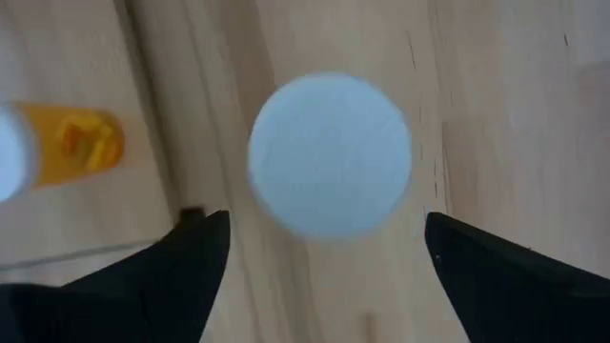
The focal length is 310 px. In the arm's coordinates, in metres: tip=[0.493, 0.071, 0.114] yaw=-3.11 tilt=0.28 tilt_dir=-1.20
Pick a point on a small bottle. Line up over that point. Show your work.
Small bottle: pixel (60, 141)
Where the gripper would land: (335, 228)
Error right in the picture ≈ -0.127 m
Error up in the picture ≈ 0.033 m
Picture right, in the arm's axes = (cos(yaw), sin(yaw)) = (cos(-3.11), sin(-3.11)) = (-1.000, -0.032)
Picture up, in the arm's axes = (-sin(yaw), cos(yaw)) = (0.032, -1.000)
Move = error right * picture right + error up * picture up = -0.127 * (-1.000, -0.032) + 0.033 * (0.032, -1.000) = (0.128, -0.029) m
New position = tip + move = (0.493, 0.071) + (0.128, -0.029) = (0.621, 0.042) m
Distance to move = sqrt(0.128^2 + (-0.029)^2) = 0.131 m
Lined up before the move (within 0.02 m)? 0.131 >= 0.02, so no
